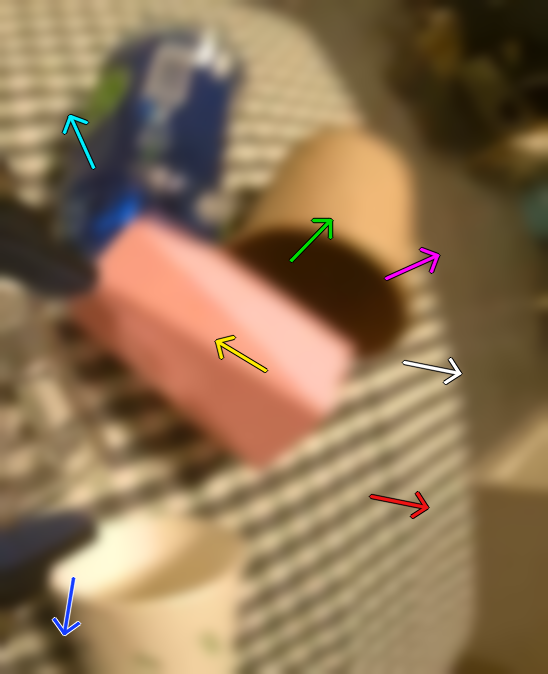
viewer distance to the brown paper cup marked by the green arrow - 15.2 centimeters
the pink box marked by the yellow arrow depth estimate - 14.3 centimeters
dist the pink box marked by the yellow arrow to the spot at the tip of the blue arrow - 13.6 centimeters
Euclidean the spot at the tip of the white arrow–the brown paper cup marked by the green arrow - 124.8 centimeters
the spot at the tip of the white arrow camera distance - 126.3 centimeters
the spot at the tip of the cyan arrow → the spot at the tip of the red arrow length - 31.6 centimeters
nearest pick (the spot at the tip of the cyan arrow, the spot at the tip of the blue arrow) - the spot at the tip of the blue arrow
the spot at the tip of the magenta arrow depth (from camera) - 131.3 centimeters
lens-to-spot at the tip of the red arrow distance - 26.9 centimeters
